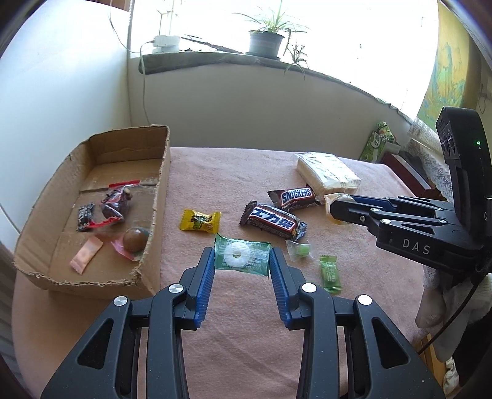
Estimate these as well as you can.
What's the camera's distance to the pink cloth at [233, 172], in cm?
30.8 centimetres.
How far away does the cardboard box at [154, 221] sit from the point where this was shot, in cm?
13.8 centimetres.
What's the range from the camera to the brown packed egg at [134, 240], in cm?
17.1 centimetres.
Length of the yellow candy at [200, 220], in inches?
1.8 inches.
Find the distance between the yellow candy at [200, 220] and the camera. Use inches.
8.6 inches.
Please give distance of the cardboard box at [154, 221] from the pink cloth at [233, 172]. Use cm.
19.0 centimetres.
